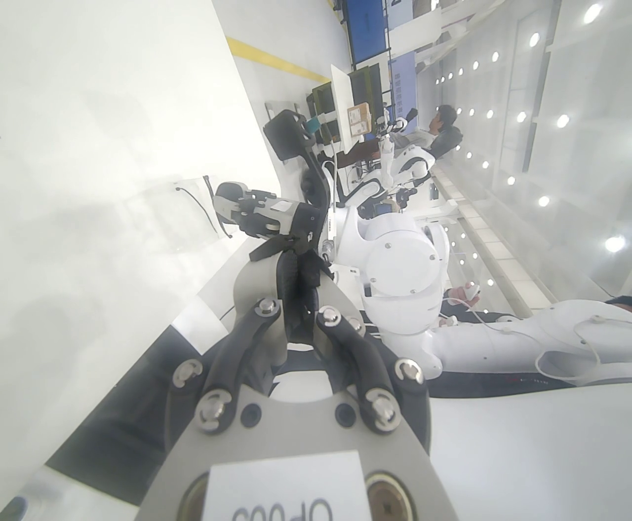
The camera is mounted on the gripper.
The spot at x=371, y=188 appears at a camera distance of 7.2 feet.
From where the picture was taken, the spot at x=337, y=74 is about 5.2 feet away.
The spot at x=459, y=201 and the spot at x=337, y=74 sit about 18.8 feet from each other.
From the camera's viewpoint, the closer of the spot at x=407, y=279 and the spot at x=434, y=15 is the spot at x=407, y=279.
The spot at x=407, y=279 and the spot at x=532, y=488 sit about 0.8 feet from each other.
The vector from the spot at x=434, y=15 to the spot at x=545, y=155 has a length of 11.7 feet.
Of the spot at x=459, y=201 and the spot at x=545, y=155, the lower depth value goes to the spot at x=545, y=155.
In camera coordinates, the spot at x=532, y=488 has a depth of 0.7 feet.
